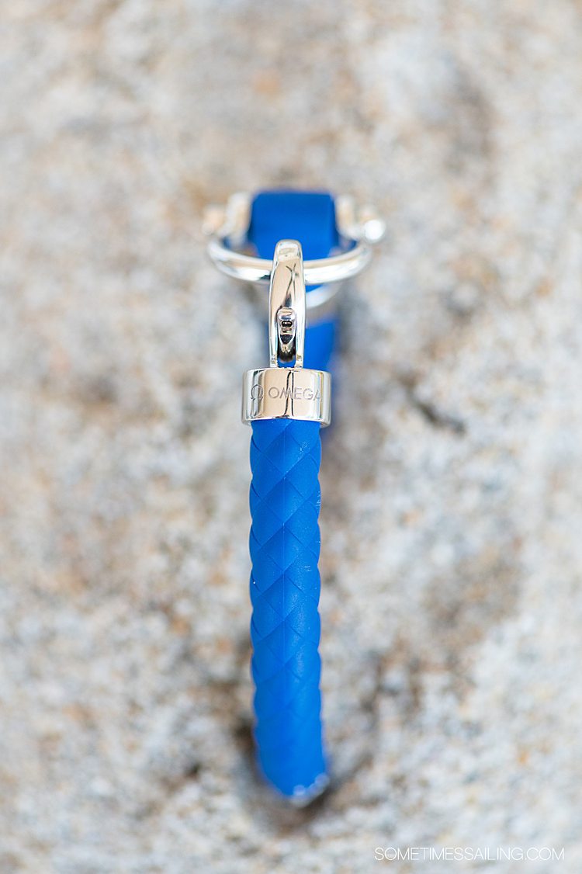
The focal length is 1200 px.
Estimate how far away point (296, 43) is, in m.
0.152
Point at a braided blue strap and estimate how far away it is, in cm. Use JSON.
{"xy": [286, 605], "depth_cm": 12.0}
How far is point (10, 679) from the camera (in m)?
0.141
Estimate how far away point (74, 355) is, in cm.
14.5
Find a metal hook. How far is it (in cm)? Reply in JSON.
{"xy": [286, 305], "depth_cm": 11.5}
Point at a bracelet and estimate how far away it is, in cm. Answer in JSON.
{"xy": [289, 458], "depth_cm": 11.7}
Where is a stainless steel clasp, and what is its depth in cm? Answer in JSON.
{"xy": [288, 352], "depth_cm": 11.7}
